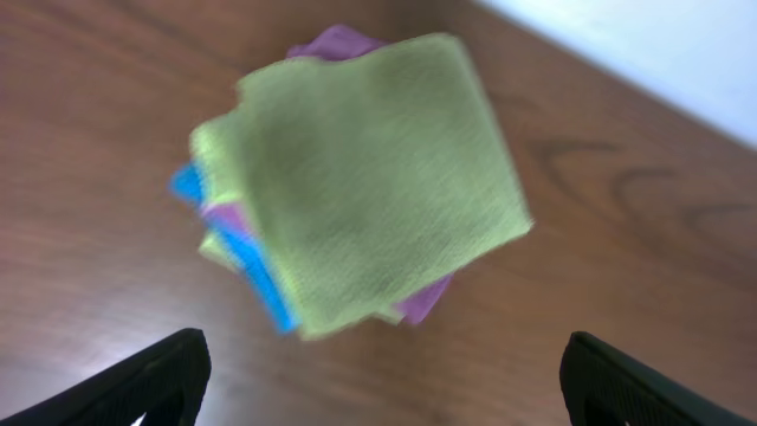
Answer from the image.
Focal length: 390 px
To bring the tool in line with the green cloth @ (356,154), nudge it left.
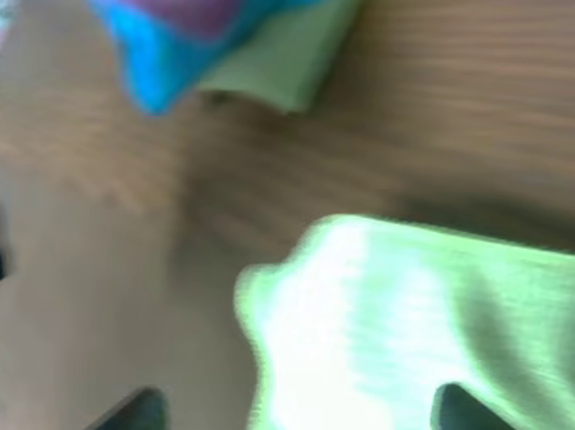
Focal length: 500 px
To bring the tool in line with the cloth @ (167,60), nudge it left.
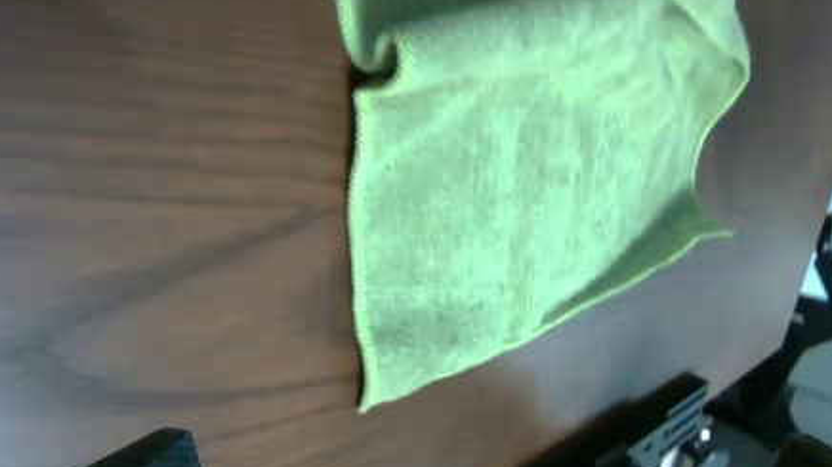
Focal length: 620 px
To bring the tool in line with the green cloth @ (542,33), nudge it right.
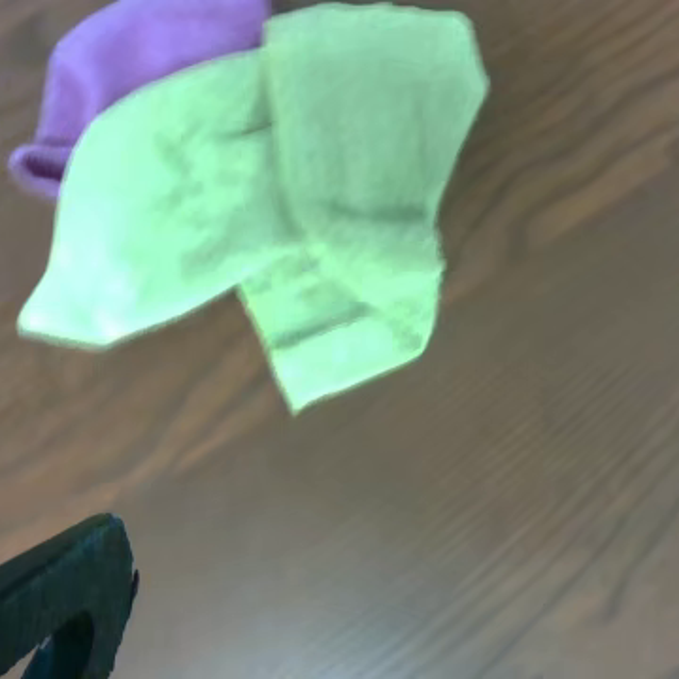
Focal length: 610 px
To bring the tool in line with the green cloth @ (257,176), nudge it left.
